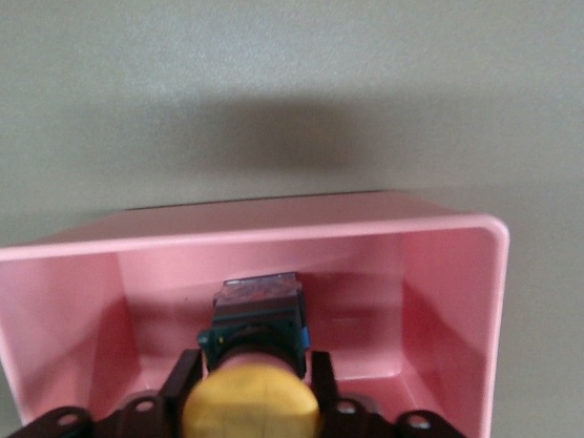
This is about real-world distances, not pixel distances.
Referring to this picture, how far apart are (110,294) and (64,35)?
0.355ft

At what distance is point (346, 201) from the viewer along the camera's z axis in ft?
0.527

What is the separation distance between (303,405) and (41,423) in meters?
0.070

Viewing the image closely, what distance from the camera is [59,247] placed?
0.110 meters

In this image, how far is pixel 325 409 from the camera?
117 mm

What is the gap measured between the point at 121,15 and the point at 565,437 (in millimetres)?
300

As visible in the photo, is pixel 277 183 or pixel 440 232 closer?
pixel 440 232

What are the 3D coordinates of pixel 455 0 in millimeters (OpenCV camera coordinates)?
(65, -87, 163)

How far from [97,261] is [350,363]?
12.8 centimetres

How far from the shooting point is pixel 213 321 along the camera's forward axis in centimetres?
14.6

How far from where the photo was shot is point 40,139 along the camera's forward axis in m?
0.172

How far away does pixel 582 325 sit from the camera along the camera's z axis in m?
0.201

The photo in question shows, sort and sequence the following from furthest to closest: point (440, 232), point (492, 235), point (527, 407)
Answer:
point (527, 407) > point (440, 232) > point (492, 235)

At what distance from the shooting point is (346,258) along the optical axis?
0.615 feet

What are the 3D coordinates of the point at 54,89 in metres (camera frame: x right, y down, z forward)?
(-0.099, -0.054, 0.167)

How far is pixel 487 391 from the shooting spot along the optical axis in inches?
4.98

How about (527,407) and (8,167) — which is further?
(527,407)
